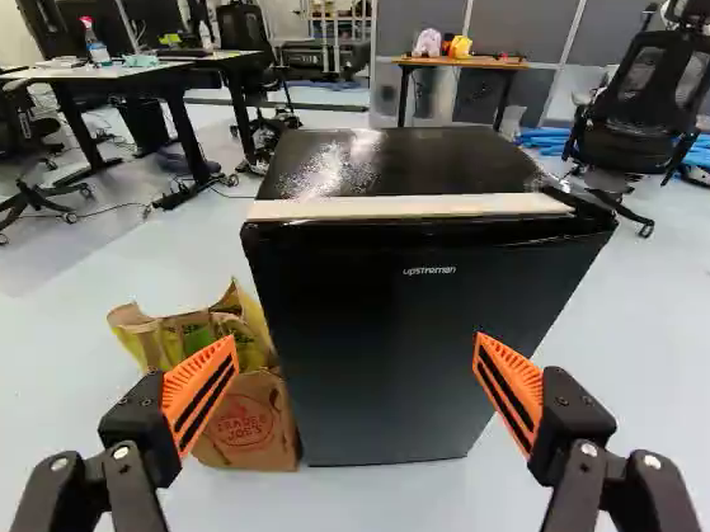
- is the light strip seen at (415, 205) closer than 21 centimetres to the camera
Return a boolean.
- False
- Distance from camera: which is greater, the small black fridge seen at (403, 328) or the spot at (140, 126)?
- The spot at (140, 126), I'd say.
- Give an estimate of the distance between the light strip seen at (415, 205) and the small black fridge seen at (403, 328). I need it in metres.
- Just about 0.19 metres.
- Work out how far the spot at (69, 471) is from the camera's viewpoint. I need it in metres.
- Depth: 0.09 metres.
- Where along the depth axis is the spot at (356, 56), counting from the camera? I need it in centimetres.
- The spot at (356, 56) sits about 480 centimetres away.
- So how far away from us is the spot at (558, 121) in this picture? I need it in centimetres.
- Somewhere near 281 centimetres.
